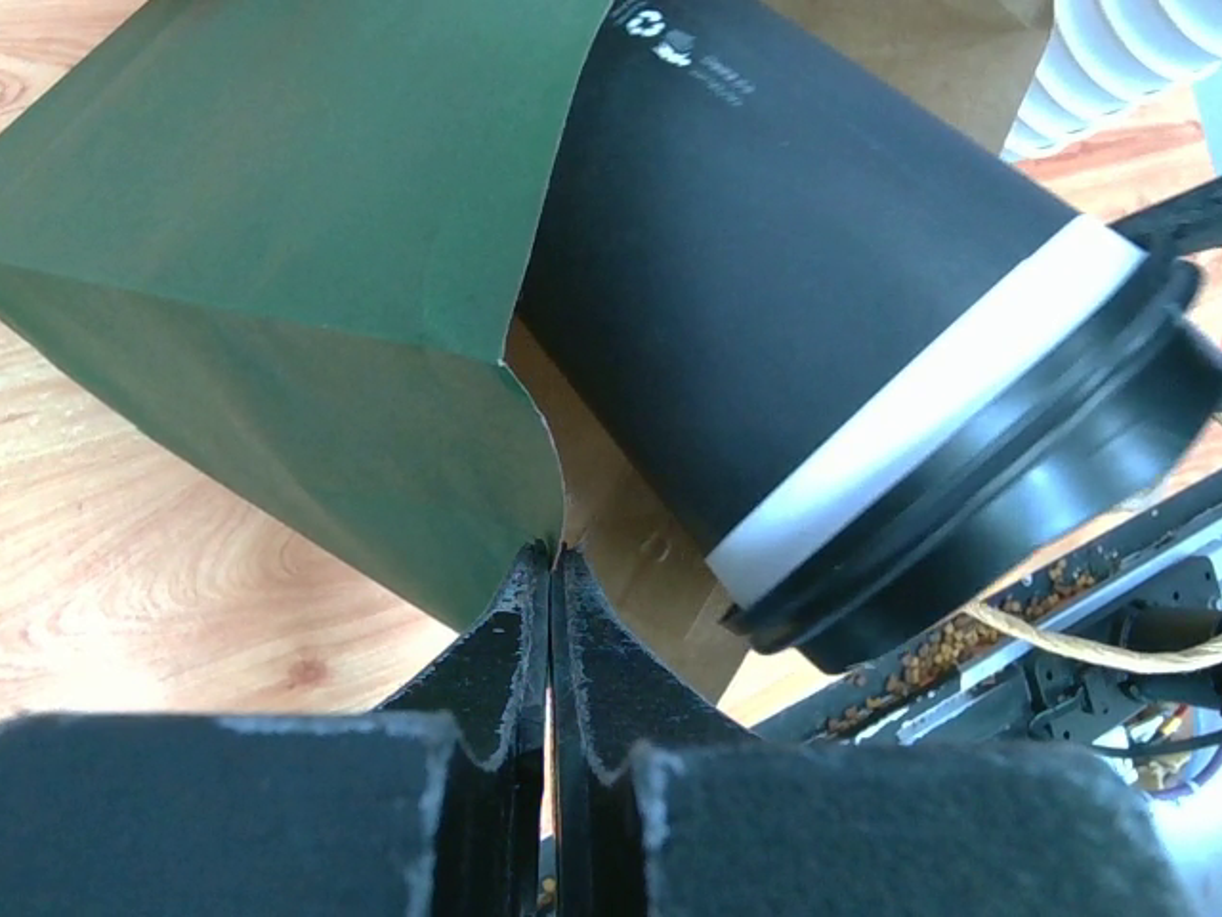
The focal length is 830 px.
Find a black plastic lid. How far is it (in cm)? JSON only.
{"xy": [1087, 430], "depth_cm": 10.0}
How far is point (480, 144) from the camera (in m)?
0.116
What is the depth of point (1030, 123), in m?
0.384
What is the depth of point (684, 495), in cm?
12.3
